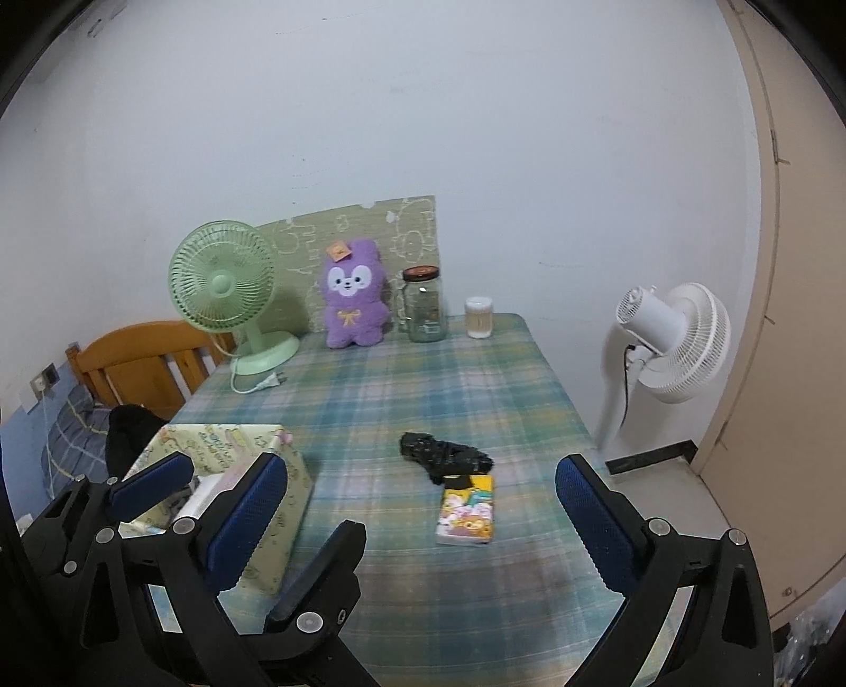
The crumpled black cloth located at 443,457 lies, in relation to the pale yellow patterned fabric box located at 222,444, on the right side of it in the image.
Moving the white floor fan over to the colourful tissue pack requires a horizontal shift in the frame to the left.
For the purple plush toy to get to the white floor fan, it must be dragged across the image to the right.
